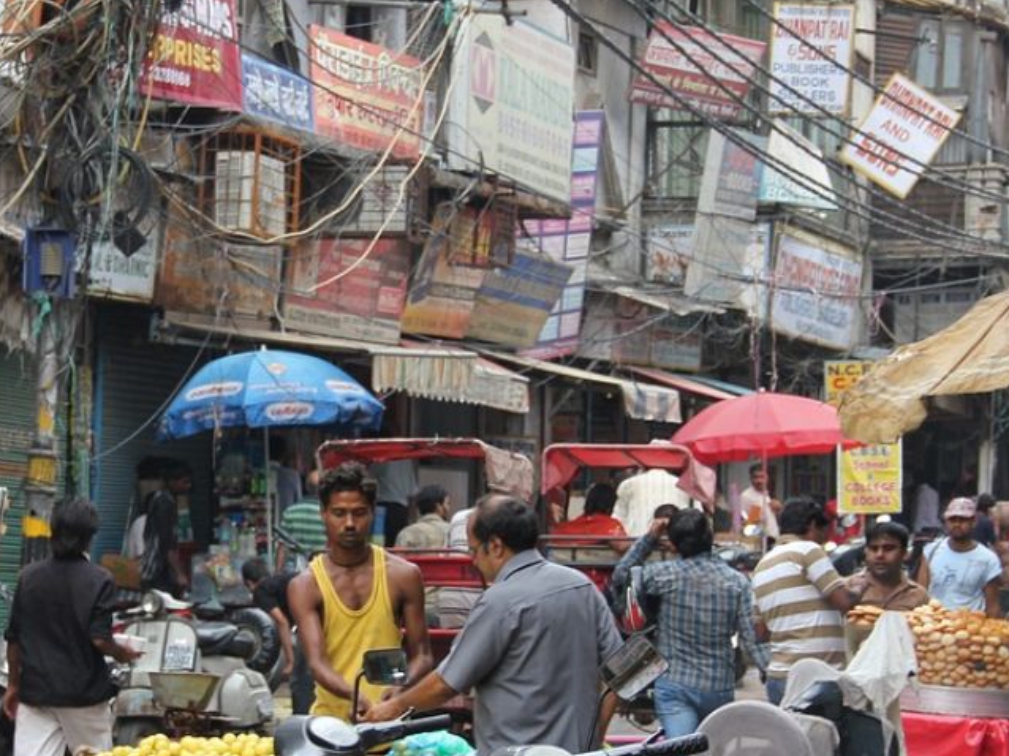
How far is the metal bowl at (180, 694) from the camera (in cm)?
1186.7
